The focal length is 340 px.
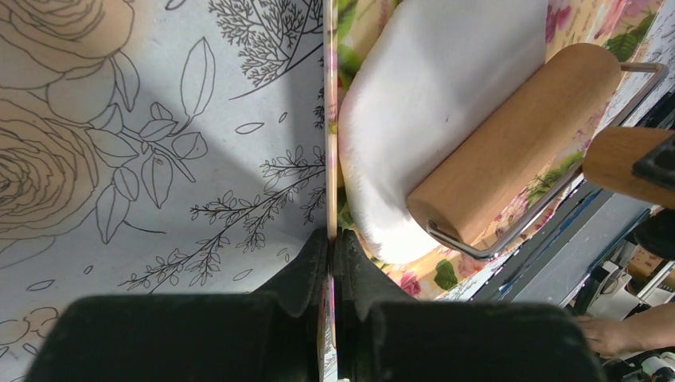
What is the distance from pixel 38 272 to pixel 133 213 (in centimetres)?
2.8

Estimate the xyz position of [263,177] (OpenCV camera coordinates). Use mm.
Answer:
(-26, -6, 117)

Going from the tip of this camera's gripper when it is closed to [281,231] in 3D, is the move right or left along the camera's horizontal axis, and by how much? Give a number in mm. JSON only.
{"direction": "left", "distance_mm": 21}

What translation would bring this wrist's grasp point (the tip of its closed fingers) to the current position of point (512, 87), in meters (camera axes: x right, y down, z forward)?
(0.081, -0.068, 0.006)

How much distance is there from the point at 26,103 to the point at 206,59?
0.128ft

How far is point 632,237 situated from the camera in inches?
28.13

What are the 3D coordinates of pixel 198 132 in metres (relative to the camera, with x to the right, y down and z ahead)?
(-0.040, -0.018, 0.096)

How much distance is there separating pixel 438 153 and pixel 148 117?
11.2 cm

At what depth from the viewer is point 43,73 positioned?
0.071 metres

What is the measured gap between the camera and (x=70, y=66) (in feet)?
0.240

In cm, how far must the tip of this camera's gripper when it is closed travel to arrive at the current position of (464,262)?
13.0

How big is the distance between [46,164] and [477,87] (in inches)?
5.75

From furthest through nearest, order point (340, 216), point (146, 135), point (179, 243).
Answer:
point (340, 216)
point (179, 243)
point (146, 135)

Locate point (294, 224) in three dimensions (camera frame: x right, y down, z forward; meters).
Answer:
(-0.018, 0.012, 0.138)

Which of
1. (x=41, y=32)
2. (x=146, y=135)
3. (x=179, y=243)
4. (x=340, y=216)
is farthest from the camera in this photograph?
(x=340, y=216)

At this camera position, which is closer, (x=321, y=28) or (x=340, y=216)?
(x=321, y=28)

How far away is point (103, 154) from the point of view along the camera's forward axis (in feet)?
0.282

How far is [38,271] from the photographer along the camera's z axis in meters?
0.092

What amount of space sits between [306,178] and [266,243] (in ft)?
0.102

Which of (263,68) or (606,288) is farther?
(606,288)

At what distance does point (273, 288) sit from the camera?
0.269 feet

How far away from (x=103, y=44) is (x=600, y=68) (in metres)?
0.181

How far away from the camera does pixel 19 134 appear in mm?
74

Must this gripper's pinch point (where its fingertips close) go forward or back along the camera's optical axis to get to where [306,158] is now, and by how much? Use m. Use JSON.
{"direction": "back", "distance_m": 0.026}

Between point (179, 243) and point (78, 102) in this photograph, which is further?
point (179, 243)

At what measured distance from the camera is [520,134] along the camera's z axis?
0.475 feet

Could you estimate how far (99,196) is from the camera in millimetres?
90
